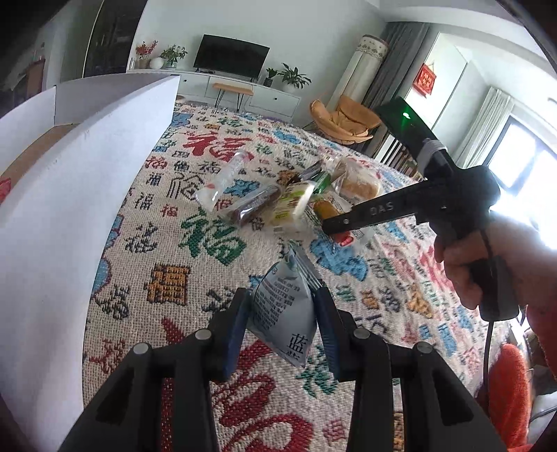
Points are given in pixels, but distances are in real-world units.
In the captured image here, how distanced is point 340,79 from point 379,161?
1.363 meters

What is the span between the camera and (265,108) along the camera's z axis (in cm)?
240.7

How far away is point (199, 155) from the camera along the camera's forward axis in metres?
0.290

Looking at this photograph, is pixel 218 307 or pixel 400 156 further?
pixel 400 156

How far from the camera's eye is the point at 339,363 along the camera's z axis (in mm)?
63

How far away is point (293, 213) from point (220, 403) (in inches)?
7.33

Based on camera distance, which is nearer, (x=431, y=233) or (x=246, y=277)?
(x=246, y=277)

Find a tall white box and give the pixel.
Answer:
(69,174)

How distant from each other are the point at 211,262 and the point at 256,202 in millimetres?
84

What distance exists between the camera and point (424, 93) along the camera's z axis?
1729mm

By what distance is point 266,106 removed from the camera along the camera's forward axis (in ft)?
7.826

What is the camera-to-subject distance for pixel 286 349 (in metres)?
0.097

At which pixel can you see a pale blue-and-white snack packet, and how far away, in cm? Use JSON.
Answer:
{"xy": [278, 296], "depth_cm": 10.5}

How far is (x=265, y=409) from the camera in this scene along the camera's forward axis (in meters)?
0.109

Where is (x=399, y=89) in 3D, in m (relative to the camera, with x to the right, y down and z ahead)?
(1.448, -1.843, 1.850)

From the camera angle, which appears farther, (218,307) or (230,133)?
(230,133)

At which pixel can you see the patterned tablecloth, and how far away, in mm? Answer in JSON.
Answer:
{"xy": [167, 278], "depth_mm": 150}

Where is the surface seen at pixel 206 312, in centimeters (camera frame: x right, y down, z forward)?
(-5.5, 5.4, 14.6)

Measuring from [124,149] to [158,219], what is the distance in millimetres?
86

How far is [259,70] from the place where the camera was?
2144 millimetres
